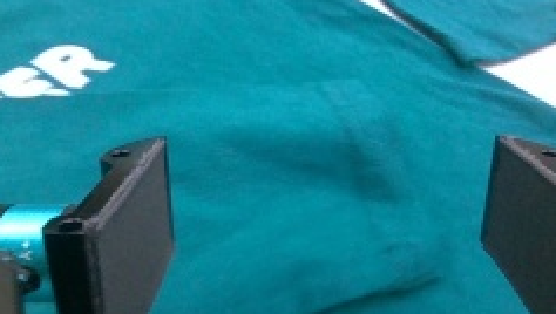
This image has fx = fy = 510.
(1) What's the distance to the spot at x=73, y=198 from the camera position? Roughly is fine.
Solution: around 17cm
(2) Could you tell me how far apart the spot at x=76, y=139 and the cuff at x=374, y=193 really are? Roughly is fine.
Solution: around 11cm
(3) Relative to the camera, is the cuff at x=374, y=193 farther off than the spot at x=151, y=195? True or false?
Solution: true
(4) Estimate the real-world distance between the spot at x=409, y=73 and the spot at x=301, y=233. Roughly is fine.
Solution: around 10cm
